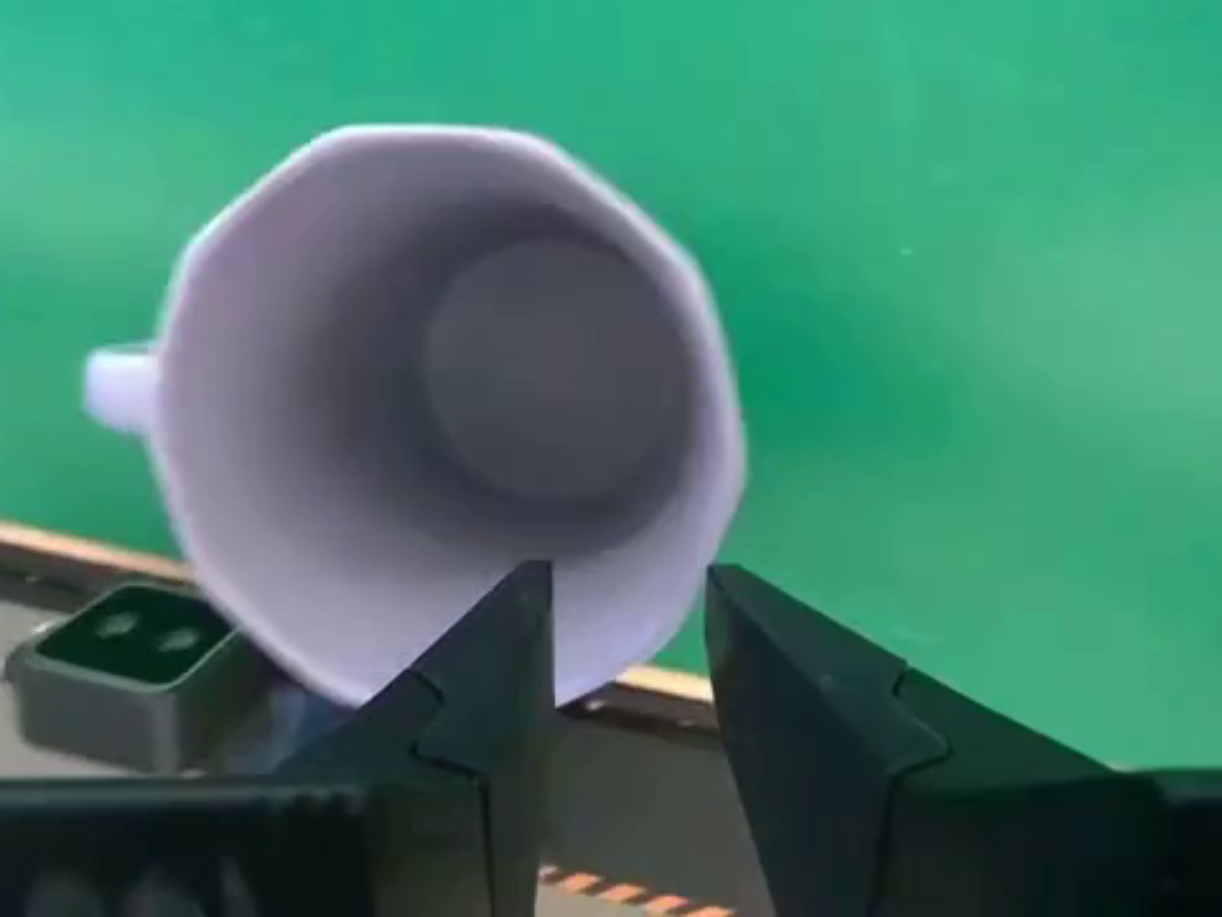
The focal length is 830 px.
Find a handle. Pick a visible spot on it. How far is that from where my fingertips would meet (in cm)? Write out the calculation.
Where the fingertips would meet: at (655, 601), depth ≈ 10.9 cm
Handle: at (123, 388), depth ≈ 14.0 cm
Ahead = object depth - fingertip depth = 14.0 - 10.9 = 3.1 cm
Right of the fingertips ≈ -8.8 cm
Down from the fingertips ≈ -3.1 cm
Total distance = sqrt(ahead^2 + right^2 + down^2) = sqrt(3.1^2 + (-8.8)^2 + (-3.1)^2) = 9.8 cm
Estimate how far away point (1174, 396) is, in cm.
18.9
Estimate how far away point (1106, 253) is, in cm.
18.4
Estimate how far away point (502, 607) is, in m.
0.088
